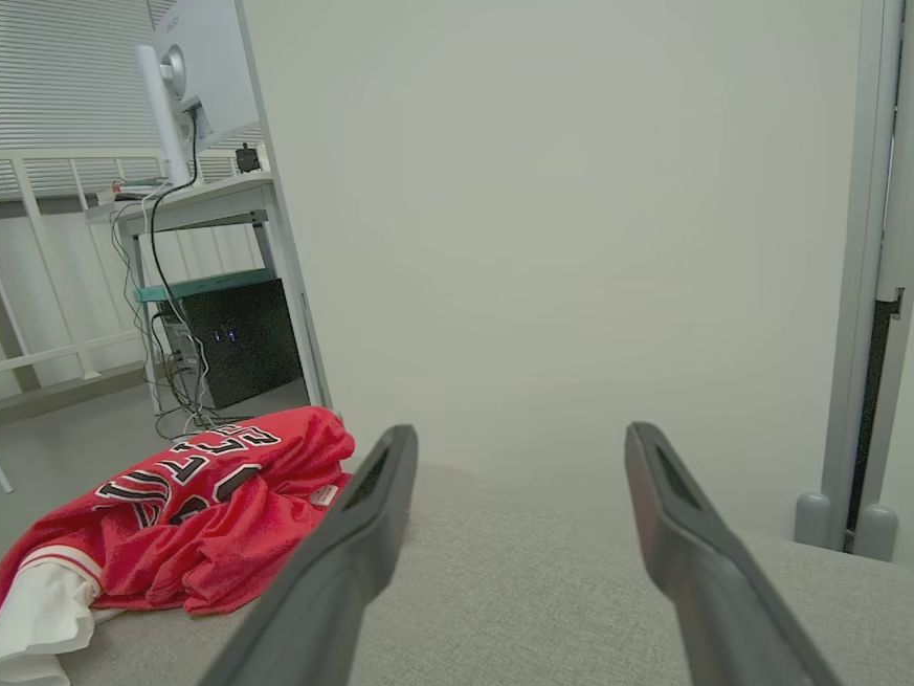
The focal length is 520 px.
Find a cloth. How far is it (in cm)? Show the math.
Location: (179, 536)
Endpoints: (112, 478), (177, 607)
Size in pixels = sqrt((177 - 112)^2 + (607 - 478)^2) = 144 px
Actual size ≈ 10.5 cm
Distance = focal length * actual size / size in pixels = 520 * 10.5 / 144 = 37.9 cm
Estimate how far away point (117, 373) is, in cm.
220.6
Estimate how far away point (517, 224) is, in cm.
76.0
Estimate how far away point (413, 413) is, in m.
1.00
